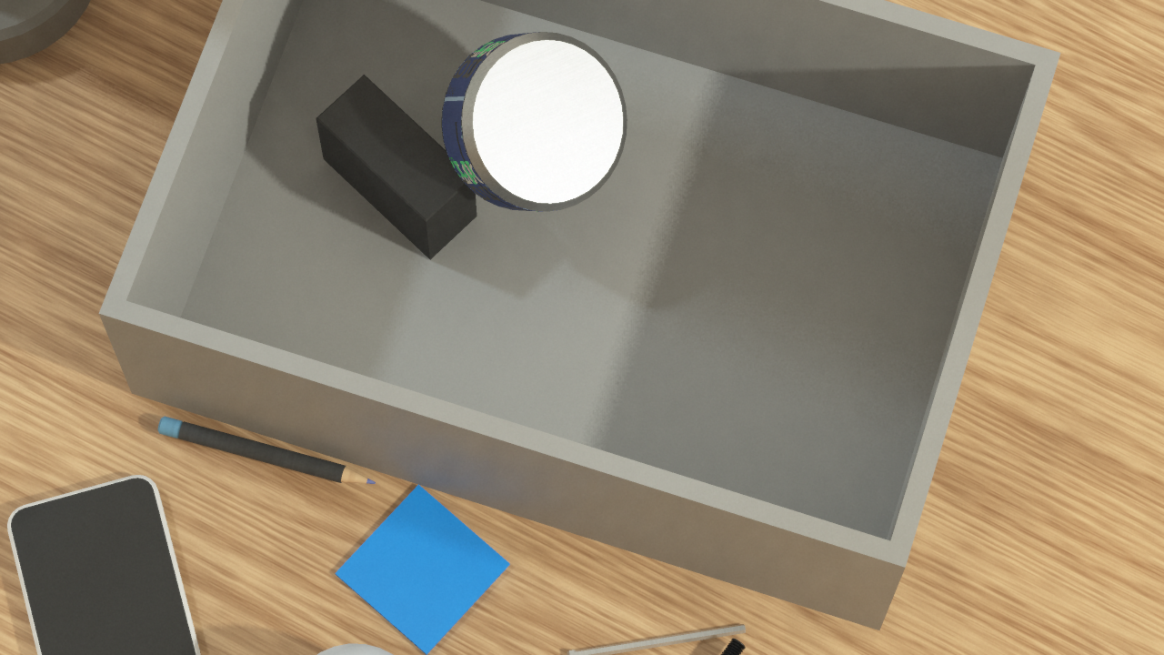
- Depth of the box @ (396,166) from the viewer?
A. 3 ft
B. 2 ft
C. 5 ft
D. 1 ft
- C
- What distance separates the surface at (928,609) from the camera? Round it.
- 5 ft.
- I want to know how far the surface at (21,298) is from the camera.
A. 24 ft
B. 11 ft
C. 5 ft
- C
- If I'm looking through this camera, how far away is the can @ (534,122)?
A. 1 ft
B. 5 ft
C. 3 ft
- B
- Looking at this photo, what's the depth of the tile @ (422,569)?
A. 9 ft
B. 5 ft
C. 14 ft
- B
